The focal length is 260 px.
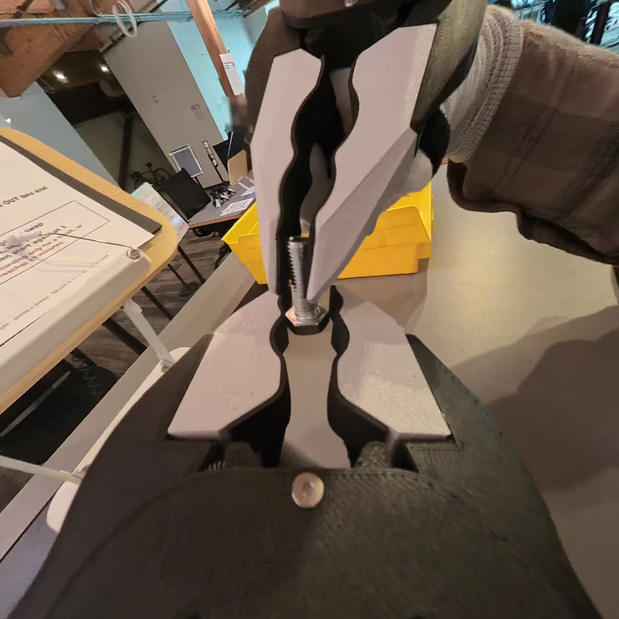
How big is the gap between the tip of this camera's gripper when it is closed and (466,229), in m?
0.360

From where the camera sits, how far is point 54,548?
45 mm

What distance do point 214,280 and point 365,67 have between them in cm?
51.2

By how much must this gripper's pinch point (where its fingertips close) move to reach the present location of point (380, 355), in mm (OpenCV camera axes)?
(23, 25, -58)

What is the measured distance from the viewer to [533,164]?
17.3cm

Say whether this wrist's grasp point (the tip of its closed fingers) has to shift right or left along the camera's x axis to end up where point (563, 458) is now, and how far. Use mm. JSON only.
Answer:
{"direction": "right", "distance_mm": 174}

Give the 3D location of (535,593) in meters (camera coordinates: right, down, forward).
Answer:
(0.033, 0.041, 0.038)

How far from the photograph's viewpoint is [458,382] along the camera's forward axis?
7.5 cm

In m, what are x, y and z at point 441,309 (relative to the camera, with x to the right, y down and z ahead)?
(0.152, 0.000, 0.301)

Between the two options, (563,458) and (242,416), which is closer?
(242,416)

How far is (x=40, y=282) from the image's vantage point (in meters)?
0.212

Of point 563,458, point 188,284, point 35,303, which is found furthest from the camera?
point 188,284

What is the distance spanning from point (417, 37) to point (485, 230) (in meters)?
0.360

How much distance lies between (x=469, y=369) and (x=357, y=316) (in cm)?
19.7

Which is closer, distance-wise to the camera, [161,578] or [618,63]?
[161,578]

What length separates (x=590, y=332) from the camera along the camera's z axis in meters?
0.229

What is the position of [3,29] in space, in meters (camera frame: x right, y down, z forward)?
(-4.542, -4.164, 3.858)

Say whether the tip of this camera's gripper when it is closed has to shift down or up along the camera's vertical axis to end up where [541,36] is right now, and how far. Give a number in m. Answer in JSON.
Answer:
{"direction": "up", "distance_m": 0.144}

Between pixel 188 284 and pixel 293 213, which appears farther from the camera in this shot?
pixel 188 284

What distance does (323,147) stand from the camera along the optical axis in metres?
0.124

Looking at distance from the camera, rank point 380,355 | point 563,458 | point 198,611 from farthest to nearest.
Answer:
point 563,458
point 380,355
point 198,611

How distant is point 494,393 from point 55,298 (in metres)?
0.371

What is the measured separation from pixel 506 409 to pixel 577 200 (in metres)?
0.163

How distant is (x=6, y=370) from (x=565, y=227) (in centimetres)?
41.6

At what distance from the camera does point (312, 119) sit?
0.105 m

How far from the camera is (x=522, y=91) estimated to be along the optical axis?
15.4 centimetres

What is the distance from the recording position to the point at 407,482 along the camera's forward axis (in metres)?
0.050
